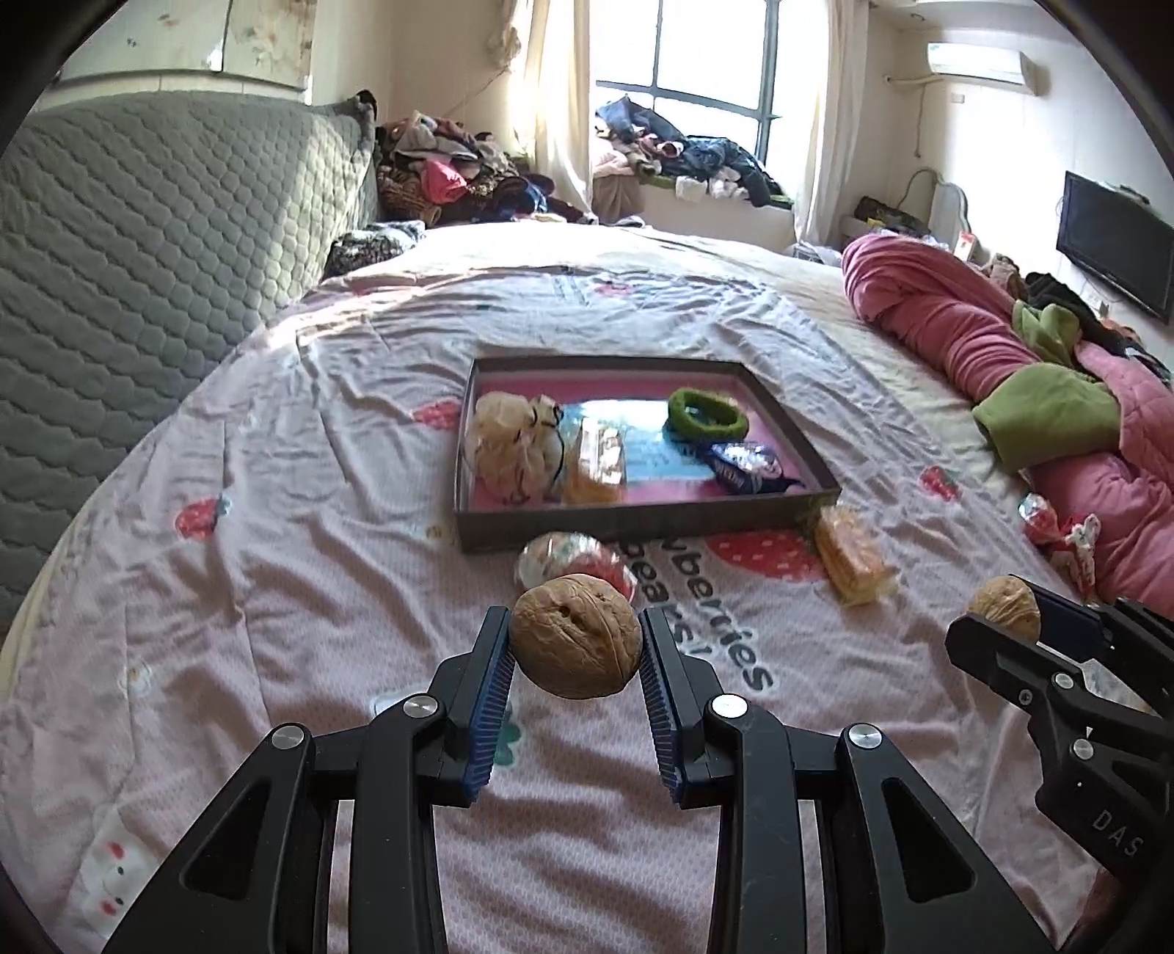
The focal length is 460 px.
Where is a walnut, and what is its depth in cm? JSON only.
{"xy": [577, 637], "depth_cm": 10.1}
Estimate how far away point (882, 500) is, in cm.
36.8
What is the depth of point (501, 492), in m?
0.328
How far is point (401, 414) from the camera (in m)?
0.417
